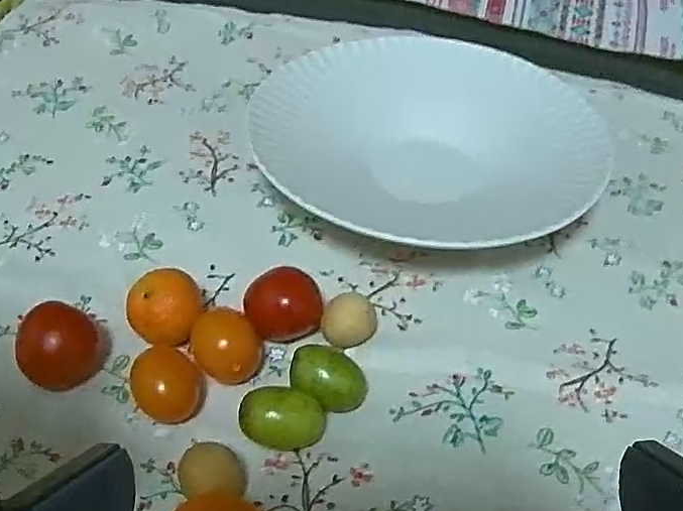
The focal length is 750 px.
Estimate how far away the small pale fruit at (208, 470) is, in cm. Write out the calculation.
True span ~ 2.7 cm
Endpoints: (176, 472), (245, 468)
Apparent span = sqrt((245 - 176)**2 + (472 - 468)**2) = 69 px
Distance = focal length * true span / apparent span = 750 * 2.7 / 69 = 29.3 cm
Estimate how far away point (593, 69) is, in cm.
55.4
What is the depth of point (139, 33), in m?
0.530
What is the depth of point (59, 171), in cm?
43.4
